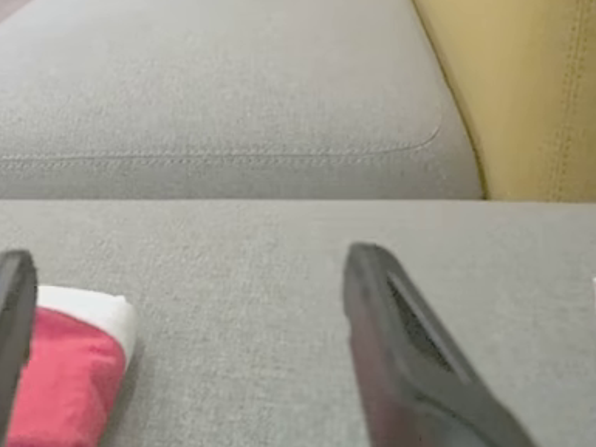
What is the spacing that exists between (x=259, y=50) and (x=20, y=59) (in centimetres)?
23.8

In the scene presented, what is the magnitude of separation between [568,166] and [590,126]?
0.105 ft

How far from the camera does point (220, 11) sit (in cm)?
82.0

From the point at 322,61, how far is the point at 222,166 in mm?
168

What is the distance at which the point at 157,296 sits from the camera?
329 millimetres

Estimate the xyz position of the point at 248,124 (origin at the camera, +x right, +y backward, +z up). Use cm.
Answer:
(-4.0, -60.8, 7.9)

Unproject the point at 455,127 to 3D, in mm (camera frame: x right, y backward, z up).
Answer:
(126, -650, 79)

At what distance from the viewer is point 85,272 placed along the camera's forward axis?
13.73 inches

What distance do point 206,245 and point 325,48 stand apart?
39.7cm

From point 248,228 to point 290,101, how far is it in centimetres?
25.0

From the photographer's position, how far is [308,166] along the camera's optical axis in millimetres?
588

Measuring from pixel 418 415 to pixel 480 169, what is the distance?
59.9 centimetres

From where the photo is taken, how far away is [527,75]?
1.833ft

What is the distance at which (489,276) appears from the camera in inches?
13.87

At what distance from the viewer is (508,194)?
60.4cm

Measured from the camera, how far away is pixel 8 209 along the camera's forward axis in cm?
45.4

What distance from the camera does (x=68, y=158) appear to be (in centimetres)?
59.4

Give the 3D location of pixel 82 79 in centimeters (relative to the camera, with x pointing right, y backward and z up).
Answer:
(-19.3, -66.6, 13.0)
